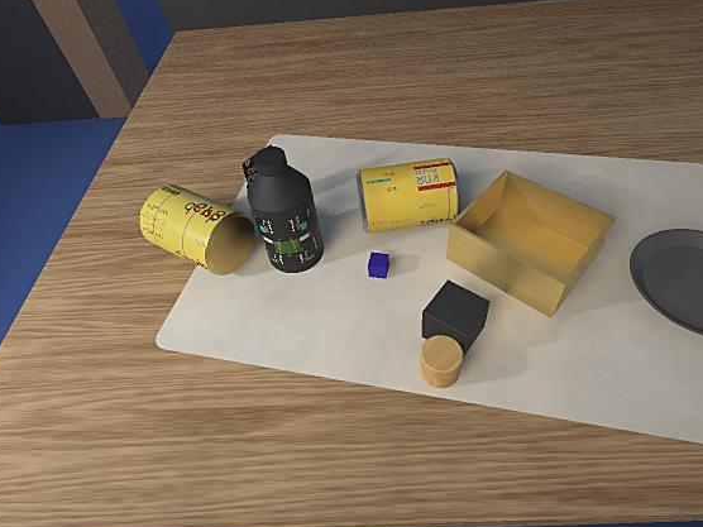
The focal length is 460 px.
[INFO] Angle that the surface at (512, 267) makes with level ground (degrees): 90 deg
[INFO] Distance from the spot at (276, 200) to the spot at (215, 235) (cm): 8.1 cm
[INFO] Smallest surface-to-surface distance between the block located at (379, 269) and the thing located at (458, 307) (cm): 7.1 cm
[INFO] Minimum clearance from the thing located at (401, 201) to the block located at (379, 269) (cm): 2.9 cm
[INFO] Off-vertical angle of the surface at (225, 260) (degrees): 0 deg
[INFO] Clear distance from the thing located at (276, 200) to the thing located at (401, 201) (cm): 4.9 cm
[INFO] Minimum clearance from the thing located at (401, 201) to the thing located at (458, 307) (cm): 9.7 cm
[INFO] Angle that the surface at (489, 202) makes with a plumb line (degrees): 0 deg
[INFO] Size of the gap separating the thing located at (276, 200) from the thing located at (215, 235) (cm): 1.2 cm
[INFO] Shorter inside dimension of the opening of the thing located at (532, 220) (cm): 10.2 cm
